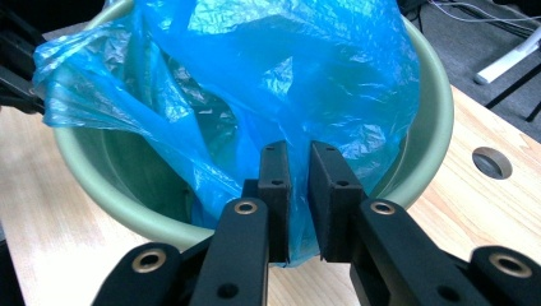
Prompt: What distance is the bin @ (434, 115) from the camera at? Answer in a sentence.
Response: The camera is separated from the bin @ (434, 115) by 5.9in.

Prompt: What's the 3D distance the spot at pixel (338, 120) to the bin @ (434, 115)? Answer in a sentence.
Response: The spot at pixel (338, 120) and the bin @ (434, 115) sit about 2.4in from each other.

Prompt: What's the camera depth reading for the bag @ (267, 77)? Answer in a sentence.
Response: The range from the camera to the bag @ (267, 77) is 5.0in.

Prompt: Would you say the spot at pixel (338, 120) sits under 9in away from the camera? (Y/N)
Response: Y

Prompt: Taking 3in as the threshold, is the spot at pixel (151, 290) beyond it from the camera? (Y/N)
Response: N

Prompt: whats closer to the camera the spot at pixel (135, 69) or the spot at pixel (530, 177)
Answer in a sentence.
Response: Looking at the spot at pixel (135, 69) and the spot at pixel (530, 177), what sits nearer the lens is the spot at pixel (135, 69).

